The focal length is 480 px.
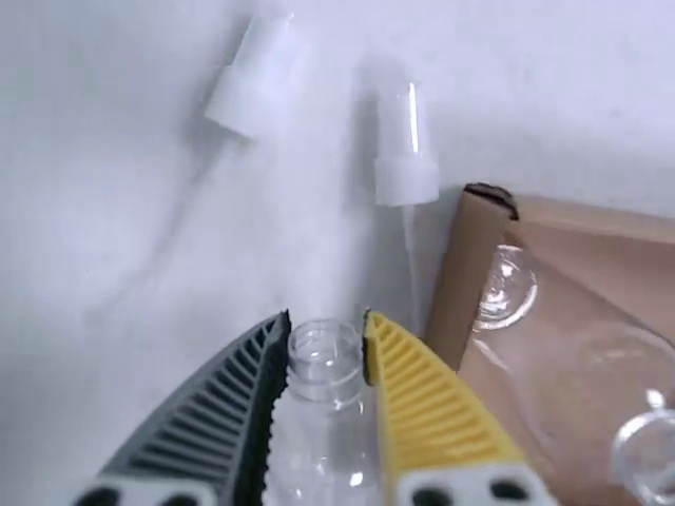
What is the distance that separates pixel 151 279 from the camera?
0.646 feet

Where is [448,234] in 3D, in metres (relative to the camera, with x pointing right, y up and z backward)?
(0.049, 0.006, -0.196)

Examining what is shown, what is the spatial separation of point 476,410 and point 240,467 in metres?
0.046

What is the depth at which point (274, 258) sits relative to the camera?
19.5cm

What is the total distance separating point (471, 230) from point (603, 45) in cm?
8.4

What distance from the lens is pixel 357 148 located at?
185 mm

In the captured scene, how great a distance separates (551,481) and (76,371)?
0.736 ft

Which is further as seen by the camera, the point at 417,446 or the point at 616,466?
the point at 616,466

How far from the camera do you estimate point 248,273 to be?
0.196m

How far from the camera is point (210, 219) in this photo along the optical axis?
19.1 cm

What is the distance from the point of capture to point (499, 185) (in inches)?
7.57

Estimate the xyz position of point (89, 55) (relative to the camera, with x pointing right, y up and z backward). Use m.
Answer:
(-0.084, 0.068, -0.169)

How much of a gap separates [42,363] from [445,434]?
0.187 m

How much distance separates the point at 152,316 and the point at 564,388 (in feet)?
0.599

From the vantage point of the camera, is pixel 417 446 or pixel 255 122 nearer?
pixel 417 446

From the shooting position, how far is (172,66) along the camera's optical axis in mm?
174

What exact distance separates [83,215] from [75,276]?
0.087 ft

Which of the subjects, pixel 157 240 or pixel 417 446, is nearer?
pixel 417 446

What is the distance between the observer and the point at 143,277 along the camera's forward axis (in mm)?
197

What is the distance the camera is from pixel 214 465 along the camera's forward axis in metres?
0.083

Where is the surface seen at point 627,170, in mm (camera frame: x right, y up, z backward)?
(119, 32, -191)
